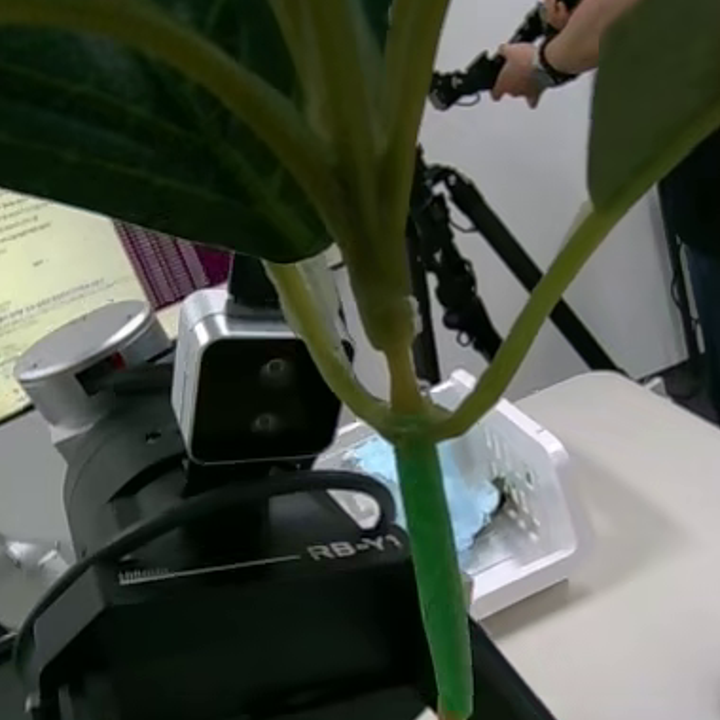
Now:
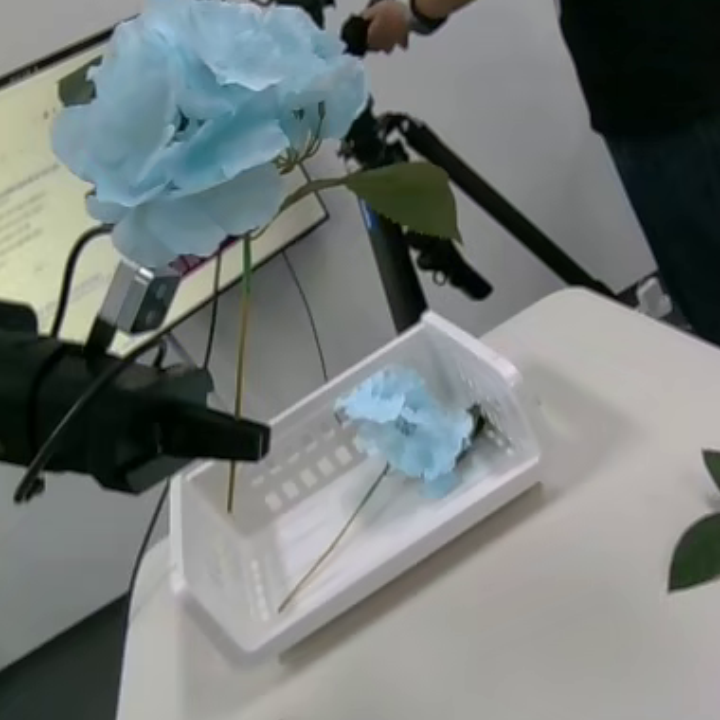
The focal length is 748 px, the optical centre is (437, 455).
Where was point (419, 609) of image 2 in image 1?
hidden
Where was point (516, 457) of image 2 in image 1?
[542, 544]
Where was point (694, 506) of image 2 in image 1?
out of view
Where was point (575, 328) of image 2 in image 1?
[609, 413]
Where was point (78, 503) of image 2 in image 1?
[32, 513]
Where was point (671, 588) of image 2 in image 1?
out of view
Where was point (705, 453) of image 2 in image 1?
out of view
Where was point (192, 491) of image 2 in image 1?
hidden
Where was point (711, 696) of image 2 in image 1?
out of view
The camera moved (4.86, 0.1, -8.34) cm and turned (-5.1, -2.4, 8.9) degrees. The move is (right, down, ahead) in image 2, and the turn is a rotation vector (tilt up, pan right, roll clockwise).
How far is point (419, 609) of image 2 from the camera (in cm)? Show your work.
Same point in image 1: hidden, so can't triangulate
Estimated depth ≈ 66.8 cm
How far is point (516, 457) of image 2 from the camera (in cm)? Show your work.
Same point in image 1: (542, 544)
Lens distortion: small
Corrected for the turn = (542, 544) rotated by (5.1, 2.4, -8.9) degrees = (581, 458)
Parallax in x = 581 - 516 = 65 px
Pixels from centre = 581 - 437 = 144 px
Depth = (focal length · move right - pixels from centre · move ahead) / parallax = (748 · 4.86 - 144 · (-8.34)) / 65 = (3635.28 - (-1200.96)) / 65 = 4836.24 / 65 = 74.4 cm
